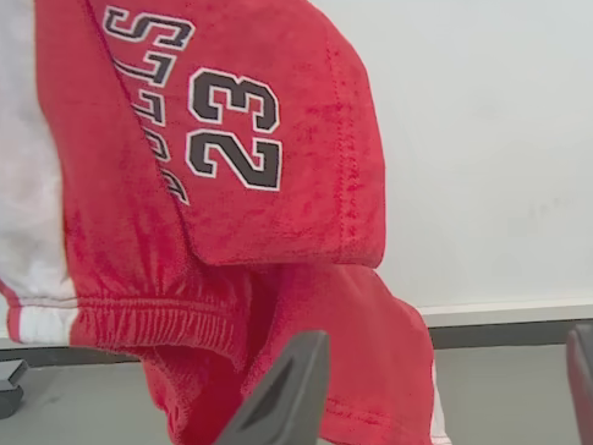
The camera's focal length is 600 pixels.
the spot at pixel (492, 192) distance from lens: 26 inches
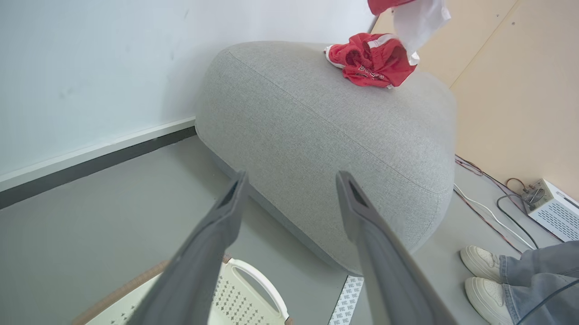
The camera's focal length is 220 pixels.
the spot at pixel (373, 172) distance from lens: 14 inches
